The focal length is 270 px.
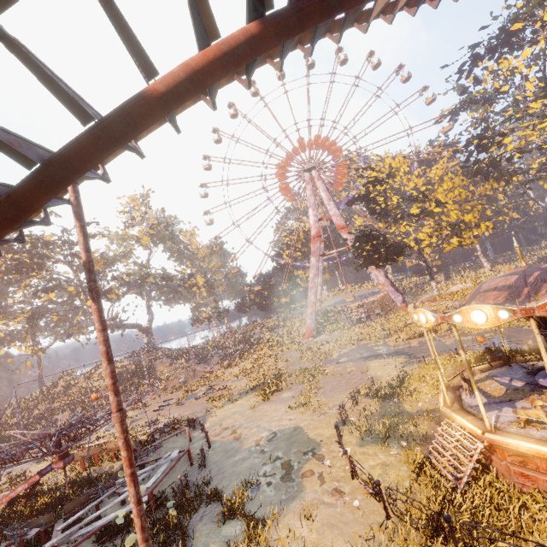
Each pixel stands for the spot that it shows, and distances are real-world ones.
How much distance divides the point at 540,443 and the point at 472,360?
9533 mm

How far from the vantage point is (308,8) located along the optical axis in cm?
378

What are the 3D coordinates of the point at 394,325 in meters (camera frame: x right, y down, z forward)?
(15.53, 6.64, 35.12)

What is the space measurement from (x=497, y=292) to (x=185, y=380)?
1417 inches

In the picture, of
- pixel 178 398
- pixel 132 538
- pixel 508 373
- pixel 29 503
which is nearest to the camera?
pixel 132 538

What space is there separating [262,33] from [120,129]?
7.11 feet

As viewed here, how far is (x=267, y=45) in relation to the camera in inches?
142

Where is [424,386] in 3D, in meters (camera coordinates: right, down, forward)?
(8.35, 6.27, 15.13)

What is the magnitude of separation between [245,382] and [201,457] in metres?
12.5

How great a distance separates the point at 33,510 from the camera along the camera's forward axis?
12930 mm

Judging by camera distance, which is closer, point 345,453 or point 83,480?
point 345,453

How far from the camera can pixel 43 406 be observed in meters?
38.0

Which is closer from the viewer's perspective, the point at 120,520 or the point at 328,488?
the point at 120,520

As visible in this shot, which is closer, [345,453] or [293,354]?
[345,453]

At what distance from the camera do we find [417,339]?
27141 millimetres

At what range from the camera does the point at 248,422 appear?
57.2 feet

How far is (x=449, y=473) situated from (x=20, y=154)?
12.6 meters

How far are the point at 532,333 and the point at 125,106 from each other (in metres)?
27.6

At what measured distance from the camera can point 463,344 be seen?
22.1 metres

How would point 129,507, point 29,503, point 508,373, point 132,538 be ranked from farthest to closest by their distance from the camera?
point 29,503 > point 508,373 > point 129,507 > point 132,538

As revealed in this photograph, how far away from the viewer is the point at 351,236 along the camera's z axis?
42375 millimetres

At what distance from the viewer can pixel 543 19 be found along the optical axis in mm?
26578

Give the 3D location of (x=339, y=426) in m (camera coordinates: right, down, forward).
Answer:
(3.28, 7.60, 13.55)
